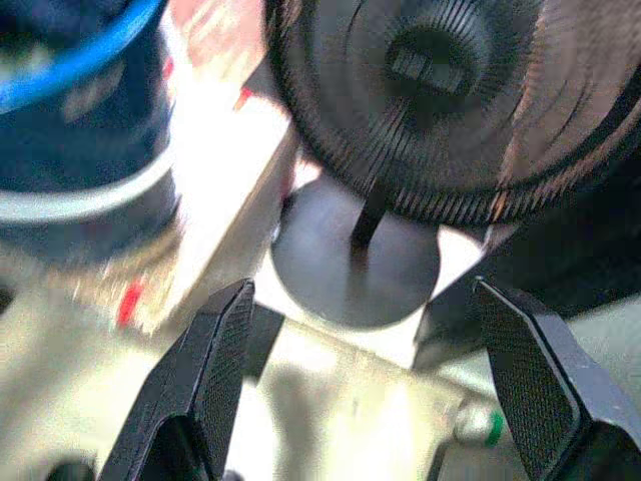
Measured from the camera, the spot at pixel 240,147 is 60.5 cm away.
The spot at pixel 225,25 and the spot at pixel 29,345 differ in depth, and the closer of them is the spot at pixel 29,345.
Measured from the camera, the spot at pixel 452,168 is 41.5 cm away.
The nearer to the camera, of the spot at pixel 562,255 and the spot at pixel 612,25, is the spot at pixel 612,25.
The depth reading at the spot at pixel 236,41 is 98.8 cm.
